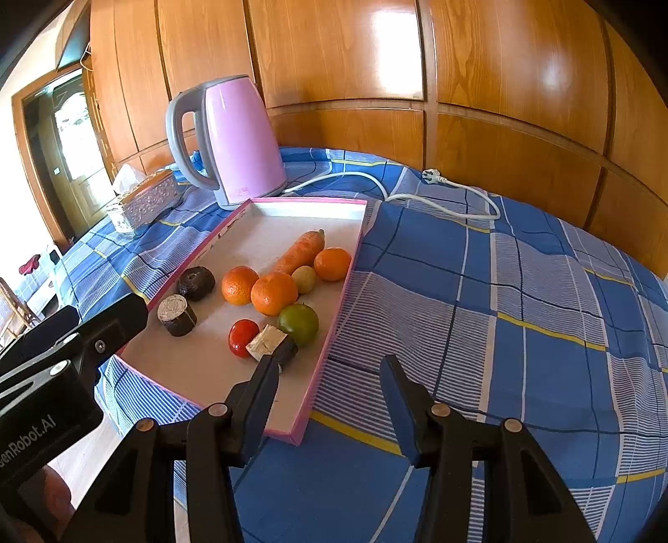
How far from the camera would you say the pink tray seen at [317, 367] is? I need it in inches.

That's 6.4 inches.

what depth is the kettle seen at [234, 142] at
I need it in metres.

The camera is 0.342 metres from the kettle seen at [234, 142].

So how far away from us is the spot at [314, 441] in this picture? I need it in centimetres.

Depth: 15.1 centimetres.

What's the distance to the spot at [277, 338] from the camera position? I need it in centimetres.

Around 18.0 centimetres.

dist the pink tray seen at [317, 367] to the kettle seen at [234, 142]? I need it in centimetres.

My estimate is 36.9 centimetres.

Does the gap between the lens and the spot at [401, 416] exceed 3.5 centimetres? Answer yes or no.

Yes

